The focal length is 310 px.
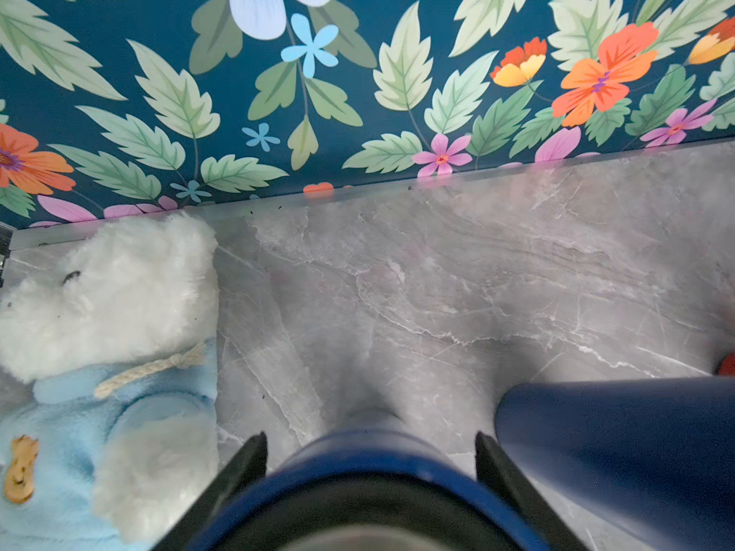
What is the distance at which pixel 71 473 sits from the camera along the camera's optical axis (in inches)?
5.95

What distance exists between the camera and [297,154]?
29.1 centimetres

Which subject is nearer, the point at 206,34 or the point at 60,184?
the point at 206,34

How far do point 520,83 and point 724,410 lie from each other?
0.251m

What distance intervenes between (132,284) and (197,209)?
170 millimetres

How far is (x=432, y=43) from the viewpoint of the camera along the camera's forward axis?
0.219m

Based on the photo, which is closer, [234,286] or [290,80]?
[290,80]

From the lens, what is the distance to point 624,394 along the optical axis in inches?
5.19

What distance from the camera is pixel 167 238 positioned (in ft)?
0.637

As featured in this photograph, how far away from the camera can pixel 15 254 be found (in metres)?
0.318

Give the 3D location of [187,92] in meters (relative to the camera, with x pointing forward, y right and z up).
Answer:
(0.227, -0.130, 0.124)

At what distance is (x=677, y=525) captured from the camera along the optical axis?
0.312 feet

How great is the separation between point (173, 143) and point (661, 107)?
1.489 ft

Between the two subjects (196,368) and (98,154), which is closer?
(196,368)

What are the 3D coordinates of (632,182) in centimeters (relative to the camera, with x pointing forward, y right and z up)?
(30.6, 27.0, 8.8)

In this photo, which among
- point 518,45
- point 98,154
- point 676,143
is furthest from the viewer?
point 676,143

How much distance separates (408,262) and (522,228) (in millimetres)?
117

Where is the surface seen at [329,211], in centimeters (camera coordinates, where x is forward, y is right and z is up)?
(31.3, -3.9, 6.0)

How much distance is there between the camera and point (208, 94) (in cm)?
23.1

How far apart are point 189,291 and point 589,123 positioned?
37.9 cm

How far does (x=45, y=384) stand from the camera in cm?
17.0

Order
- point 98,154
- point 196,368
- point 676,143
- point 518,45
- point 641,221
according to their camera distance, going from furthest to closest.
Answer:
point 676,143, point 641,221, point 98,154, point 518,45, point 196,368

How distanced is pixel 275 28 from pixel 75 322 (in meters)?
0.199
